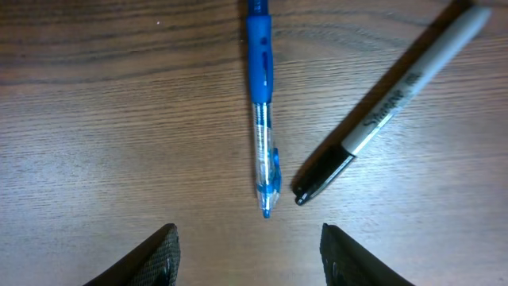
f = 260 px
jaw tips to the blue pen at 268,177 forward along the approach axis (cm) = 6.5
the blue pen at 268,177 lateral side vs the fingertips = right
